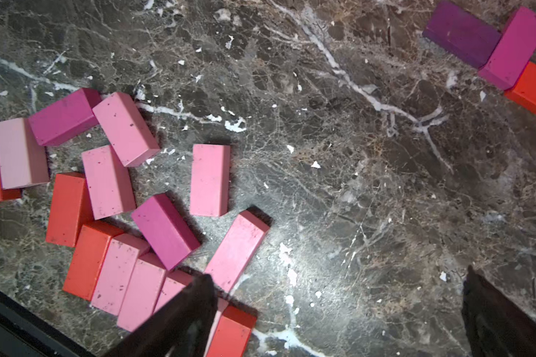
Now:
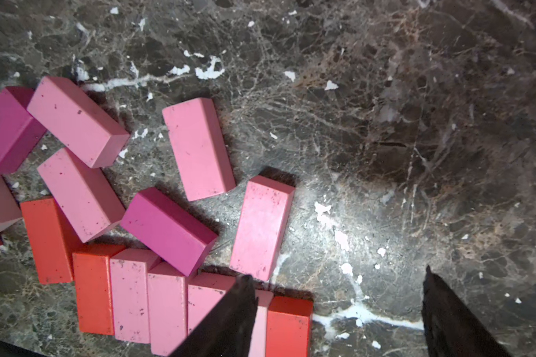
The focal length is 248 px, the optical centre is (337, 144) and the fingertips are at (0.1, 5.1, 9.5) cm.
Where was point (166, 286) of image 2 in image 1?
[148, 273]
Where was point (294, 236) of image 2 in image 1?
[258, 263]
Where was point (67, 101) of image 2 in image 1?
[125, 114]
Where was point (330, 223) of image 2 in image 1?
[287, 262]
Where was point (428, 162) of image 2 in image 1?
[367, 239]
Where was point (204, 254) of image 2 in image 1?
[186, 257]
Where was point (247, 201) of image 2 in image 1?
[233, 228]
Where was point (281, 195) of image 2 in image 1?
[259, 231]
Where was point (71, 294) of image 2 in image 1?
[62, 256]
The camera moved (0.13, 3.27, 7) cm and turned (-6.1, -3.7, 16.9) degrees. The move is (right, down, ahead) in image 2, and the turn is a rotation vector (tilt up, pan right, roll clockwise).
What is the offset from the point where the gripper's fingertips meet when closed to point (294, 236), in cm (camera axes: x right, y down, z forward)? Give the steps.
In image 1: (258, 263)
Lens distortion: small, but non-square pixels can throw off triangulation
Estimated depth ≈ 17.9 cm
Right of the camera ≈ -3.1 cm
Down from the camera ≈ 6.2 cm
Offset = (right, down, depth) - fingertips = (-3.1, 6.2, 17.9) - (0.1, 5.1, 9.5) = (-3.2, 1.1, 8.4) cm
Is that point where the fingertips would close? no
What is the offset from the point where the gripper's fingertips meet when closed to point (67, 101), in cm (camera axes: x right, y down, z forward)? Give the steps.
In image 1: (125, 114)
Lens distortion: small
Corrected for the turn = (125, 114) rotated by (6.1, 3.7, -16.9) degrees = (147, 148)
Disparity in x = 147 - 67 = 80 px
Pixels from centre = 147 - 337 = -190 px
Depth = (focal length · move right - pixels from centre · move ahead) / disparity = (248 · 0.13 - (-190) · 7) / 80 = (32.24 - (-1330)) / 80 = 1362.24 / 80 = 17.0 cm
Right of the camera ≈ -18.6 cm
Down from the camera ≈ -2.8 cm
Offset = (right, down, depth) - fingertips = (-18.6, -2.8, 17.0) - (0.1, 5.1, 9.5) = (-18.7, -7.9, 7.5) cm
Is that point where the fingertips would close? no
